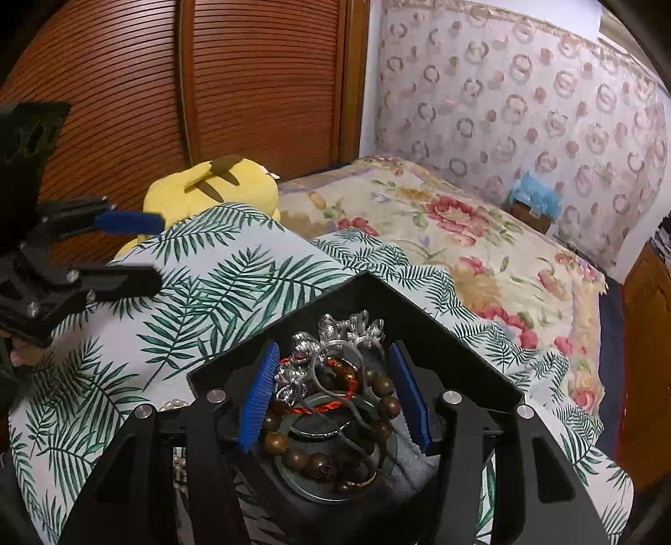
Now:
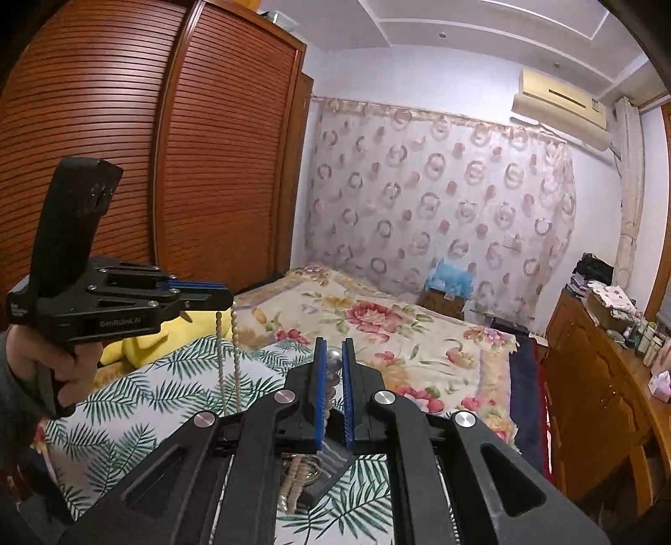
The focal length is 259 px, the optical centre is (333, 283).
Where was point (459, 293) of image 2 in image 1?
[545, 212]
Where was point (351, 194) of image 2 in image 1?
[427, 89]
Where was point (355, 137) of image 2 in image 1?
[427, 30]
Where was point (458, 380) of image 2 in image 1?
[552, 310]
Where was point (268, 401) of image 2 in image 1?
on the gripper
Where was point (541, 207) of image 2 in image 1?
[634, 142]
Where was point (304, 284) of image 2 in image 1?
[374, 171]
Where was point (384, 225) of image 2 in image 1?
[465, 124]
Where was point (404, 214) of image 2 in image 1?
[488, 114]
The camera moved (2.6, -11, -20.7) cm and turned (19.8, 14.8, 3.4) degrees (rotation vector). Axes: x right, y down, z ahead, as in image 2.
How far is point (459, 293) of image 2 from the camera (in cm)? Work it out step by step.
In image 1: (545, 212)
Lens distortion: too large to triangulate
Depth by eye ~ 181.4 cm
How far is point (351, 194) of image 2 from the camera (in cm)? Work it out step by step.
In image 1: (427, 89)
Lens distortion: too large to triangulate
Depth by eye ~ 213.2 cm
